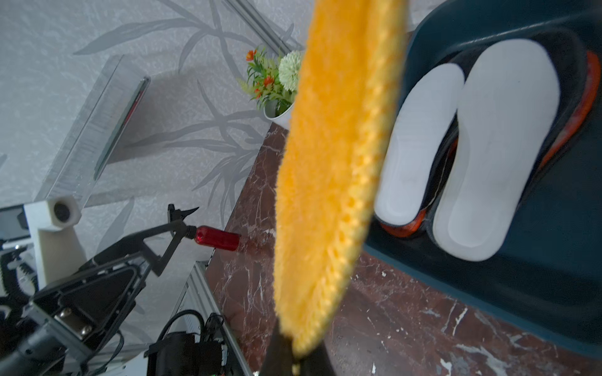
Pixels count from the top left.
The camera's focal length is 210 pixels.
Q: i need the depth for the marble seen at [402, 329]
A: Roughly 274 mm
Q: I'd like to know the distance between the white insole seen at [511, 91] and the marble seen at [402, 329].
A: Roughly 289 mm
Q: Can u tell how long the white insole seen at [511, 91] is
A: Roughly 232 mm
